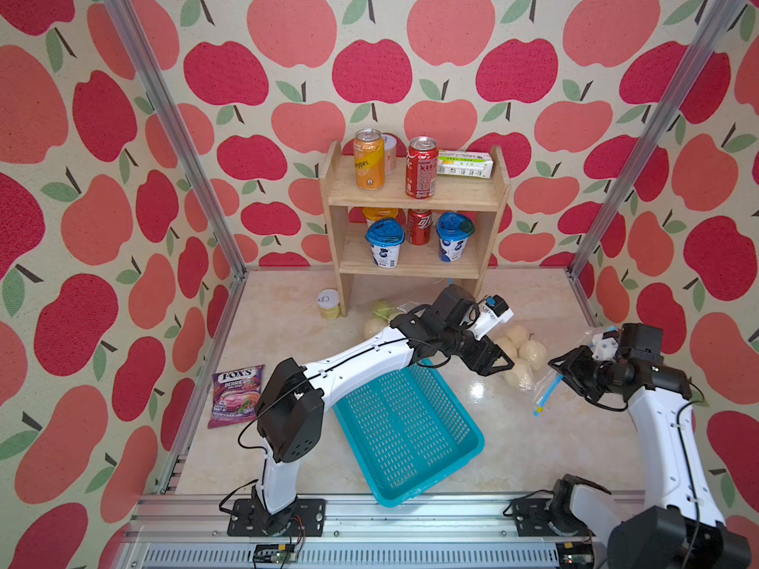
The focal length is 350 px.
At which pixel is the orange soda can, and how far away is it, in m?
(369, 174), 0.757 m
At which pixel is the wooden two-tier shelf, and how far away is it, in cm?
(485, 197), 77.9 cm
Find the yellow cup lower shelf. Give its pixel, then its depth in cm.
(372, 214), 92.5 cm
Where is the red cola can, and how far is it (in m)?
(421, 170), 0.709 m
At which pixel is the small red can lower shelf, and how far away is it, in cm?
(420, 222), 92.3 cm
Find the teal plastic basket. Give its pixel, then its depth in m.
(409, 433), 0.879 m
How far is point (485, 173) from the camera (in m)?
0.812
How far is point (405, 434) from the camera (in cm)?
87.3
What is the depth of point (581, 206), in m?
1.077
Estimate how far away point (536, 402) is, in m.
0.779
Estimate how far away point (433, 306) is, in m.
0.640
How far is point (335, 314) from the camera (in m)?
1.078
